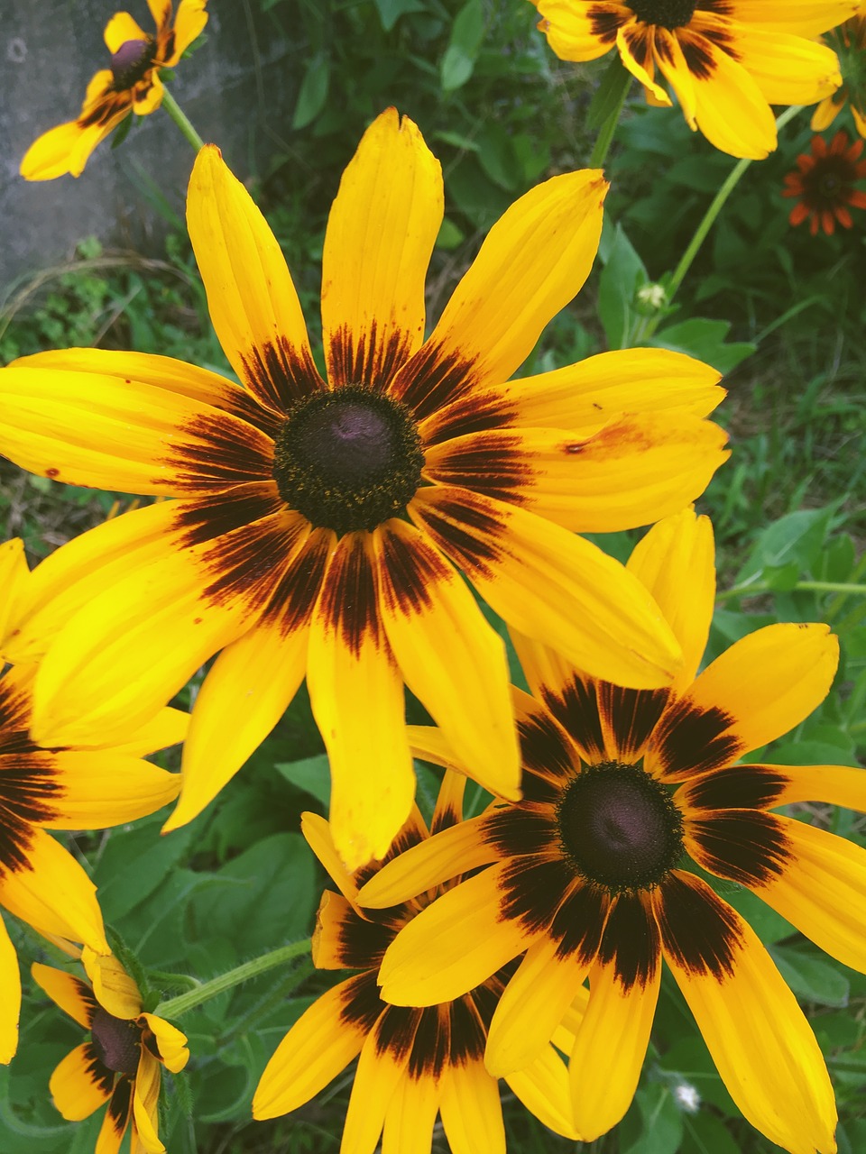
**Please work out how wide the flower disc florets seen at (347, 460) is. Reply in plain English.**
2.0 centimeters

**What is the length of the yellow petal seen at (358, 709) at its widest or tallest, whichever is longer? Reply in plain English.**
around 4.0 centimeters

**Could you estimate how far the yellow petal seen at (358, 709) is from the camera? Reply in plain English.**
That's 16.7 centimeters.

